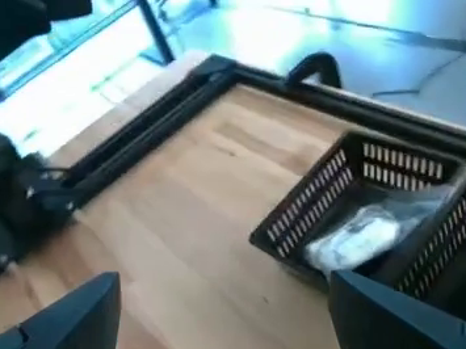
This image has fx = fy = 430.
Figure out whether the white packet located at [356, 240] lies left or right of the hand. Right.
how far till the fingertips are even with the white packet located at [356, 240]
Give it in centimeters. 20.8 cm.
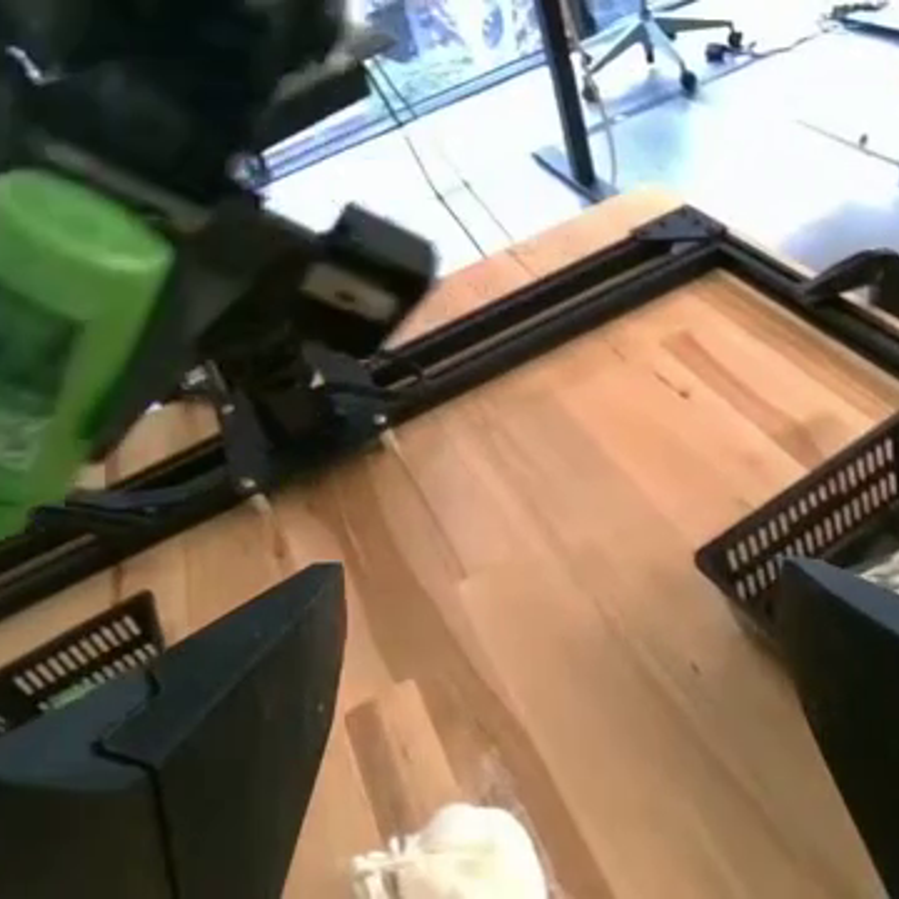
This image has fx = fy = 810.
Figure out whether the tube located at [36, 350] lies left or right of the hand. Left.
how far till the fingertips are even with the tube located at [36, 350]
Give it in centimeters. 8.1 cm.
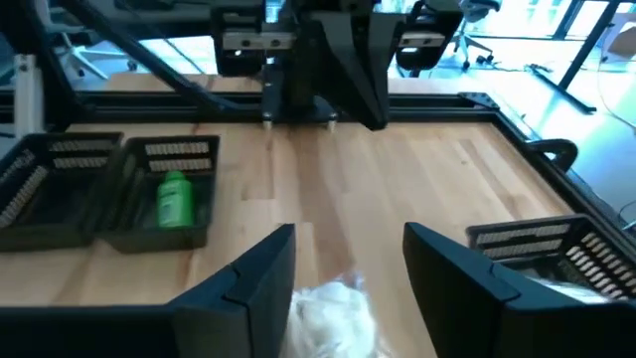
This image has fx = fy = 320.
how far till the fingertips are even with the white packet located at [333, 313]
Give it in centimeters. 12.6 cm.
